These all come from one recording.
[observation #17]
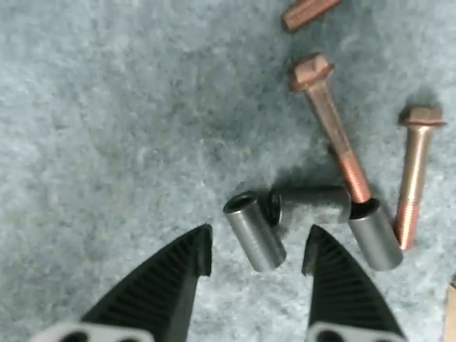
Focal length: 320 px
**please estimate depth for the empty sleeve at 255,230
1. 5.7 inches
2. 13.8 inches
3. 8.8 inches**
1

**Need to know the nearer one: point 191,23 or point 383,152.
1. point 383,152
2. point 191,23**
2

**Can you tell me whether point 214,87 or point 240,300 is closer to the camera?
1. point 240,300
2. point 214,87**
2

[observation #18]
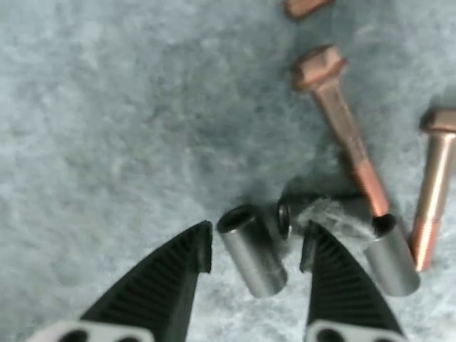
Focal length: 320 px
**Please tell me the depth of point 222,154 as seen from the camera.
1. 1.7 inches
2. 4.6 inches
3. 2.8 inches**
2

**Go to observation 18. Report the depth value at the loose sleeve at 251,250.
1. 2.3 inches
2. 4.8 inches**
2

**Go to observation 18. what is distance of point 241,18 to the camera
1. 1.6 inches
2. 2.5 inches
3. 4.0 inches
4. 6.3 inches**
3

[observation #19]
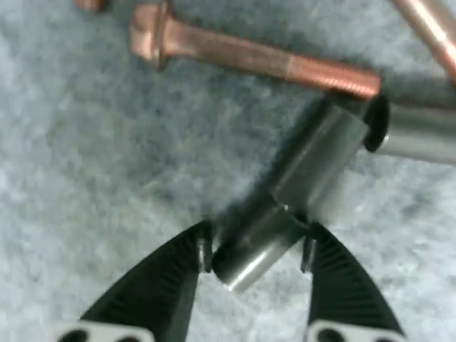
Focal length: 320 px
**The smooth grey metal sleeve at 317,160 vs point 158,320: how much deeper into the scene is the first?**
0.9 inches.

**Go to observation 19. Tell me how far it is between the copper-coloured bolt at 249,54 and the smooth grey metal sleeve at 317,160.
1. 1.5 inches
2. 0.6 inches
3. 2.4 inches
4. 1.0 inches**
1

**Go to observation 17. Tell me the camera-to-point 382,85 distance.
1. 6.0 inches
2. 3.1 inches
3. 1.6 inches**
1

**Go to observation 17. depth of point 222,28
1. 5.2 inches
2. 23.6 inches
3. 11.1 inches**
1

